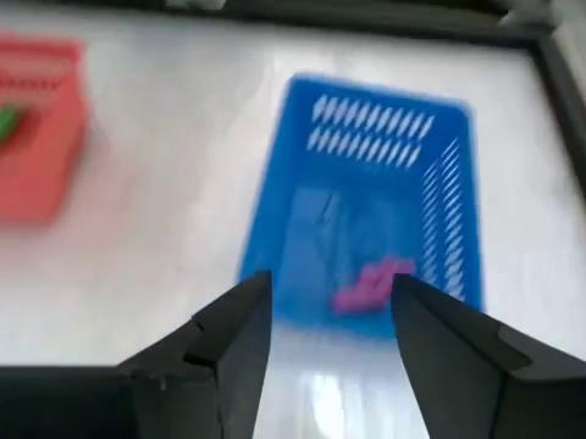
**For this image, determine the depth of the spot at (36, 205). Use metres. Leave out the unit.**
0.238

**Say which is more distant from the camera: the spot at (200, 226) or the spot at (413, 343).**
spot at (200, 226)

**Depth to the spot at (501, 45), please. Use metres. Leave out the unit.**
0.392

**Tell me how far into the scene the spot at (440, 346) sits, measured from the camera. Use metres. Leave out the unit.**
0.077

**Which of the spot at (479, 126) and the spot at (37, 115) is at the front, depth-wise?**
spot at (37, 115)

